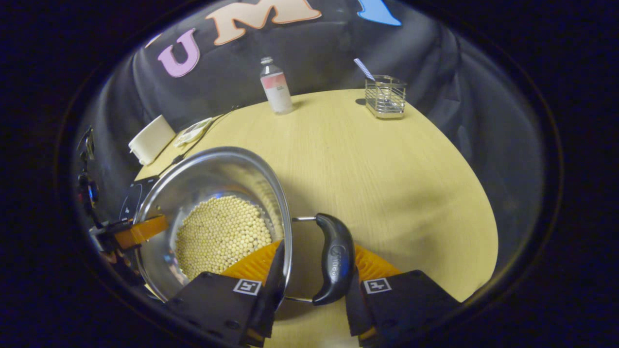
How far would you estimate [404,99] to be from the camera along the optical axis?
273 mm

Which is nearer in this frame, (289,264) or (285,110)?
(289,264)

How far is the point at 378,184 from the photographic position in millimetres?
204

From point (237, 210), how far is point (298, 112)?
328 millimetres

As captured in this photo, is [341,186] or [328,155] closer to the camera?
[341,186]

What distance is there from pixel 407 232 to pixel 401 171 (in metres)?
0.107

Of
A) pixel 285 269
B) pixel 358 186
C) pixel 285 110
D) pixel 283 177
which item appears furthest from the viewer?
pixel 285 110

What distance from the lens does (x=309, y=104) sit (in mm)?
429

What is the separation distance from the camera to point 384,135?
0.275 meters

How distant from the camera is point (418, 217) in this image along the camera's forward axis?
0.157 m

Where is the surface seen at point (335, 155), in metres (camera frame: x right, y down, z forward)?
(0.043, -0.036, 0.259)

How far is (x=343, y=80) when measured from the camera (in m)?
0.475

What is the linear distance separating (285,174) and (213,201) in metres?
0.131

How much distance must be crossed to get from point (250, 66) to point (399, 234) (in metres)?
0.663

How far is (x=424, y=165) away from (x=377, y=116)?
170mm

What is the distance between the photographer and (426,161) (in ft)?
0.702

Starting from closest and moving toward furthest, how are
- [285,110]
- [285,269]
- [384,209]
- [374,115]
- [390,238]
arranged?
[285,269] < [390,238] < [384,209] < [374,115] < [285,110]

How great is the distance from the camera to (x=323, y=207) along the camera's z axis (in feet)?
0.643

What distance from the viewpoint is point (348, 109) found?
370mm

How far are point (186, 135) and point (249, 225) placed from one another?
1.735 ft

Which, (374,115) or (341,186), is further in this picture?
(374,115)

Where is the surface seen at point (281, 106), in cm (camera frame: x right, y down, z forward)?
(-7.6, -21.0, 38.4)

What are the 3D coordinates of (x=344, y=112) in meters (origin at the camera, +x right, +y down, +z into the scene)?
(0.087, -0.174, 0.359)
